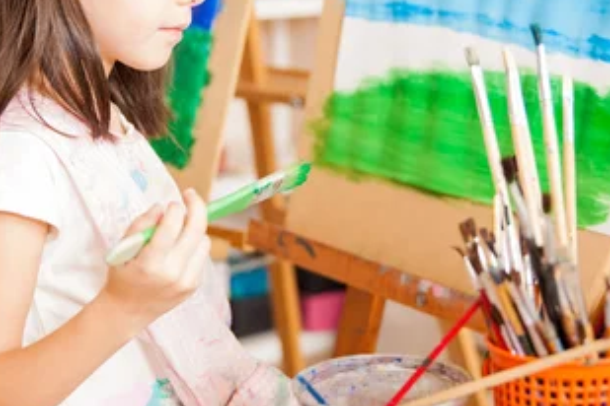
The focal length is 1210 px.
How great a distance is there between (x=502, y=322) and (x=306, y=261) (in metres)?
0.78

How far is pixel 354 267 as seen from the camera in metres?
1.63

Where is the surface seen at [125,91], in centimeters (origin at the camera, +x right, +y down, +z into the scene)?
(-21, -13, 139)

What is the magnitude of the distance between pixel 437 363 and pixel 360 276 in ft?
1.88

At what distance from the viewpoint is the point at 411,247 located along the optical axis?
157cm

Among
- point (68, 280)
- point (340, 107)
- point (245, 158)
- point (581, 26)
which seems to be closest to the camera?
point (68, 280)

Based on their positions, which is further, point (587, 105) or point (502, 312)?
point (587, 105)

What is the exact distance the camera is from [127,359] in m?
1.23

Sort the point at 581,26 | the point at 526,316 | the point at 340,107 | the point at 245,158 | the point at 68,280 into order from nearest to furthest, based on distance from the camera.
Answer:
1. the point at 526,316
2. the point at 68,280
3. the point at 581,26
4. the point at 340,107
5. the point at 245,158

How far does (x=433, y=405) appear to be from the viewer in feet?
3.09

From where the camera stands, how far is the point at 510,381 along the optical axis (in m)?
0.91

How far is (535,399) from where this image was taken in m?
0.91

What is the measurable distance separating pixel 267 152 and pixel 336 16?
824 millimetres

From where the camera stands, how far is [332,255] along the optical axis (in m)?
1.66

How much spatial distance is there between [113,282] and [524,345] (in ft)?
1.04

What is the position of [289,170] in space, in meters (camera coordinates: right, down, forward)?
(-0.01, -0.03, 0.96)

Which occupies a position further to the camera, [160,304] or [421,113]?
[421,113]

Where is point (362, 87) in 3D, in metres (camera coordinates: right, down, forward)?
(0.08, -0.16, 1.67)

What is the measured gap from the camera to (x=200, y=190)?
1.96m

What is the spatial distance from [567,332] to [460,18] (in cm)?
72

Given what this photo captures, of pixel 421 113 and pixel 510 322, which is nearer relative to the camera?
pixel 510 322

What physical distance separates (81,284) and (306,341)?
227 centimetres

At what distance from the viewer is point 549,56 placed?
1423 millimetres
